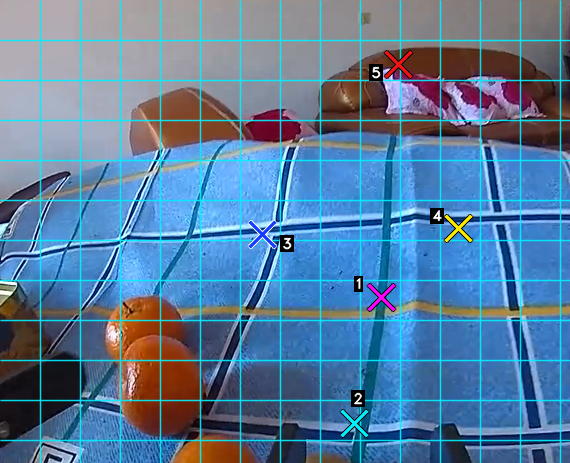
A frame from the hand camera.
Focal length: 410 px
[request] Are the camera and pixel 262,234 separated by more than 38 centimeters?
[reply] No
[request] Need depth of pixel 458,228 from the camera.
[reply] Roughly 24.9 centimeters
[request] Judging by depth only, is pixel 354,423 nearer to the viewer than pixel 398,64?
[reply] Yes
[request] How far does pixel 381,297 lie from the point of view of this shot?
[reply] Roughly 22.6 centimeters
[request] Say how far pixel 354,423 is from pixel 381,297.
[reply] Roughly 8.6 centimeters
